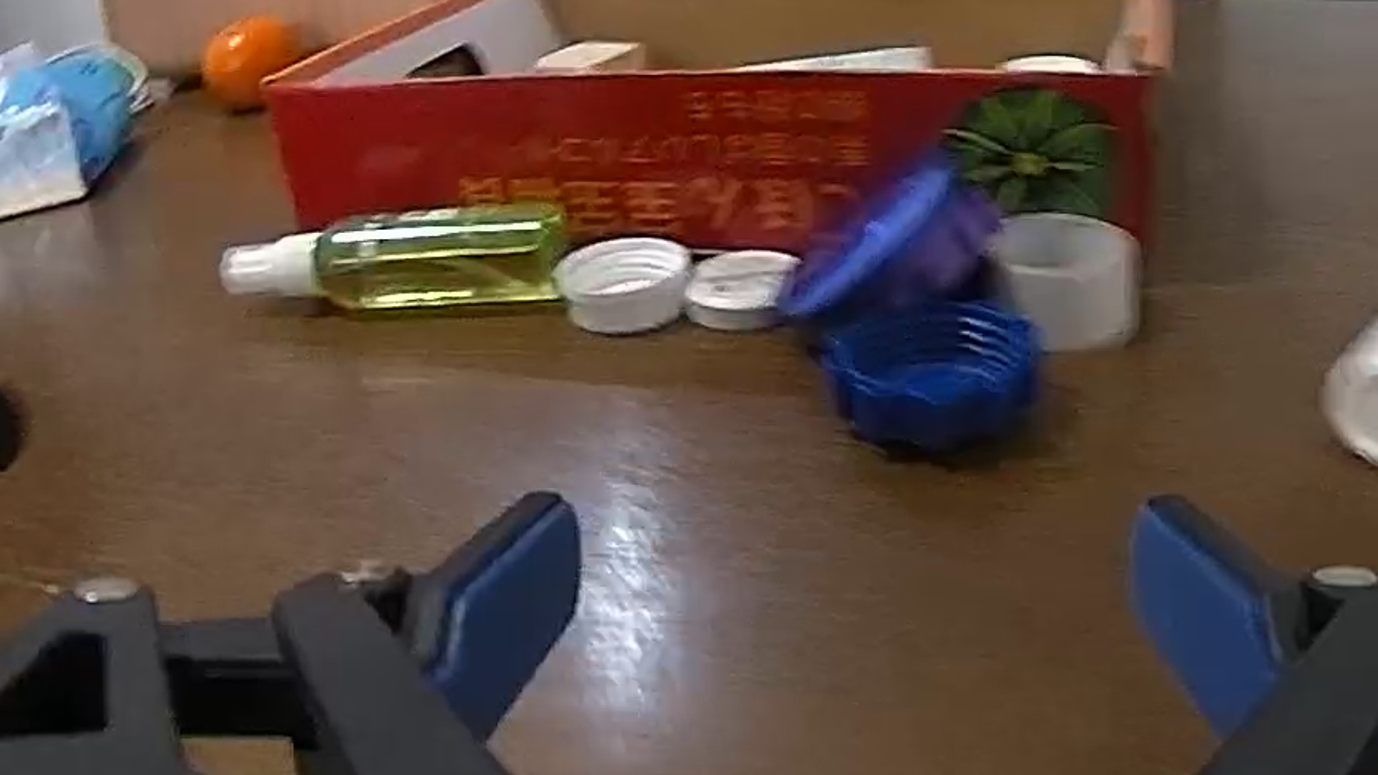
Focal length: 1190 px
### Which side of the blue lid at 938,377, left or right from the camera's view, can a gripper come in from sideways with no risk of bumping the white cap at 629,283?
Right.

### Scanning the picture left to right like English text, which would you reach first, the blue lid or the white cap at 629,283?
The white cap.

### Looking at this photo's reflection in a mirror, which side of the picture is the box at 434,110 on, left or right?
Right.

